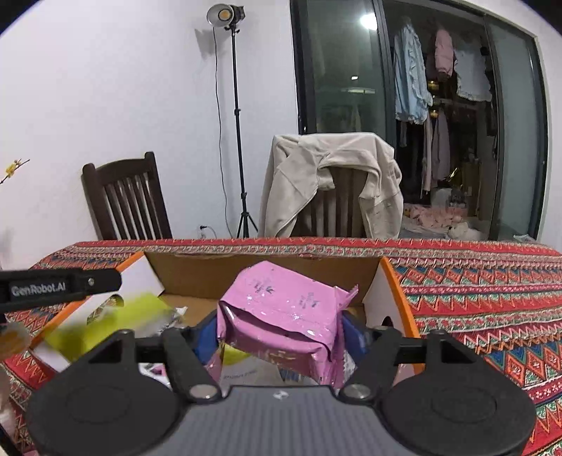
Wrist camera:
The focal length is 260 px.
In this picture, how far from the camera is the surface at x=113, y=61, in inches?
Roughly 25.1 in.
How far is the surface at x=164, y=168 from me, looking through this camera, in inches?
About 43.6 in.
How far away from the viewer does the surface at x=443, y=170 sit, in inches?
104.3 in or so.
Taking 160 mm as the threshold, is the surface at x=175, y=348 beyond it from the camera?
No
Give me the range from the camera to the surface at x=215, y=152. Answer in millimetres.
About 1565 mm from the camera.
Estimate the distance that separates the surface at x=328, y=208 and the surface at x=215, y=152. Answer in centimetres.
About 93.4 cm, straight-line.
